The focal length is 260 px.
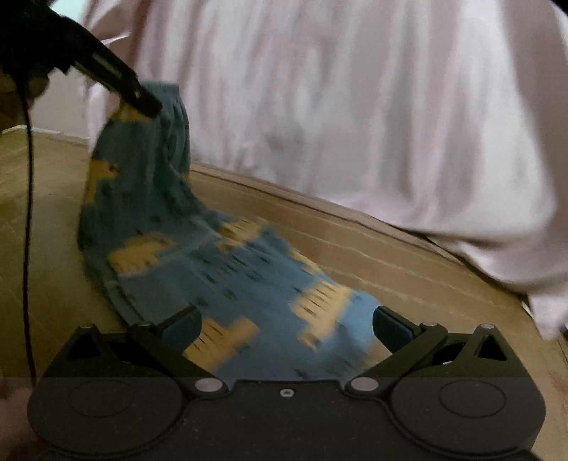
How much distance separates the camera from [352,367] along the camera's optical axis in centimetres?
21.2

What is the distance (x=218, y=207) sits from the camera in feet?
1.325

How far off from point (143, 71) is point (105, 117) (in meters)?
0.149

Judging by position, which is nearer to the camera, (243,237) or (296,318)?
(296,318)

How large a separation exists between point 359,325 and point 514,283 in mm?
365

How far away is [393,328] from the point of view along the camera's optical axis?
107 millimetres

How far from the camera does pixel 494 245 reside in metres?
0.386

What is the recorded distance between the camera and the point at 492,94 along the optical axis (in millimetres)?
301

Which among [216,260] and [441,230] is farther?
[441,230]

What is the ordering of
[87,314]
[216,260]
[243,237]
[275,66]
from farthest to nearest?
[275,66], [243,237], [216,260], [87,314]

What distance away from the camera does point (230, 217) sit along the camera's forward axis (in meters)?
0.361

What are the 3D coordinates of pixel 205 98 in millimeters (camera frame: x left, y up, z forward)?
(176, 317, 481)

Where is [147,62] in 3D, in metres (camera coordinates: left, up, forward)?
(0.323, 0.422, 0.433)

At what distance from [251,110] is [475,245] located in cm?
51.1

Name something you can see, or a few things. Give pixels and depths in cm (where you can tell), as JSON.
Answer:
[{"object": "pants", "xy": [227, 270], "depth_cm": 27.7}, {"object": "wooden floor", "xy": [391, 248], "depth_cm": 42.2}, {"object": "thin black cable", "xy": [28, 212]}]

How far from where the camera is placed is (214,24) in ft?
1.277

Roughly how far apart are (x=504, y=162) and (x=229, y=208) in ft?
1.569

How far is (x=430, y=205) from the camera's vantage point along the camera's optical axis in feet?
1.430
